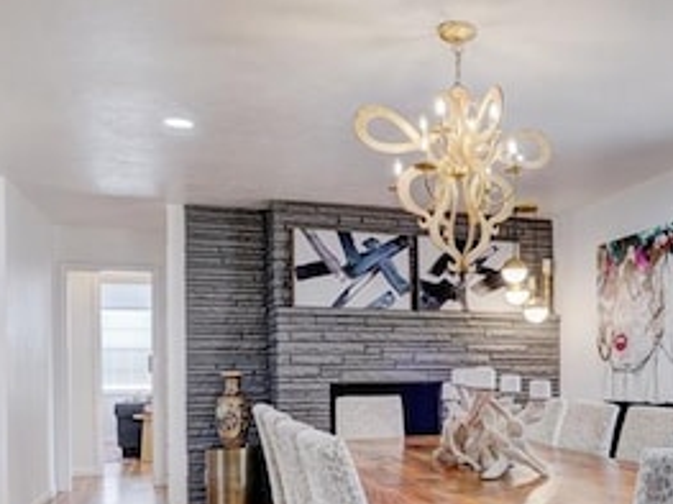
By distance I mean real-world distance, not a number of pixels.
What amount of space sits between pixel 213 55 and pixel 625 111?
1.97m

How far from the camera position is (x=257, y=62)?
347cm

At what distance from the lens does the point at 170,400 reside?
6.84 meters

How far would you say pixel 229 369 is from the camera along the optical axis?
6570 mm

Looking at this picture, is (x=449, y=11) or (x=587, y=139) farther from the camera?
(x=587, y=139)

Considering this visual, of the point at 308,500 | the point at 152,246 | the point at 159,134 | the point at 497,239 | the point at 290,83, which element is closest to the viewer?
the point at 308,500

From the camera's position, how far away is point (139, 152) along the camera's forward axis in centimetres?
502

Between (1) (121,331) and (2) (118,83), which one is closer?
(2) (118,83)

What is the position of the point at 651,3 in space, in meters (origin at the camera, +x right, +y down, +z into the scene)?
(1.12, -0.88, 2.68)

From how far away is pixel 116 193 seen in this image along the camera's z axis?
623cm

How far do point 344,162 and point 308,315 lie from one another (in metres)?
1.51

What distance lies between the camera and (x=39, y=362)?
6.71 meters

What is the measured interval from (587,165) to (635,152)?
0.39 m

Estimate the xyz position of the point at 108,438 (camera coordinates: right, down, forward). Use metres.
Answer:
(-3.14, 2.72, 11.57)

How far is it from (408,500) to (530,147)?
2816 millimetres

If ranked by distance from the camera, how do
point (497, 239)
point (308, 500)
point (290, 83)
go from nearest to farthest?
point (308, 500) → point (290, 83) → point (497, 239)

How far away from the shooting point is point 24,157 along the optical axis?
529cm

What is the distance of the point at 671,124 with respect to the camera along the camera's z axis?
398 cm

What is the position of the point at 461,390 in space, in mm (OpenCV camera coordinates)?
(517, 567, 3064)

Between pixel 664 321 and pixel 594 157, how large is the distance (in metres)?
1.21

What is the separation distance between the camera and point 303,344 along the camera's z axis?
6075mm

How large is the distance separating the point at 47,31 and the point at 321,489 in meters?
2.17

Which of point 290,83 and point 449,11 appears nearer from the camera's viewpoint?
point 449,11
